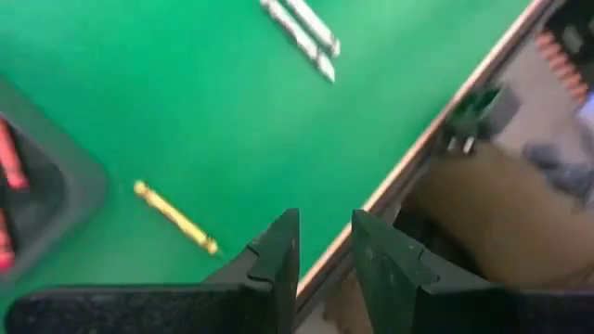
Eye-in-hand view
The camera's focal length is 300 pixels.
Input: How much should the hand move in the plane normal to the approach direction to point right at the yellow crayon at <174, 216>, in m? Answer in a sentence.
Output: The sideways and vertical offset from the gripper's axis to the yellow crayon at <174, 216> is 0.110 metres to the left and 0.061 metres down.
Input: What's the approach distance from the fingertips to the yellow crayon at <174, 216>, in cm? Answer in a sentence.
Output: The forward distance from the fingertips along the tool axis to the yellow crayon at <174, 216> is 11.5 centimetres.
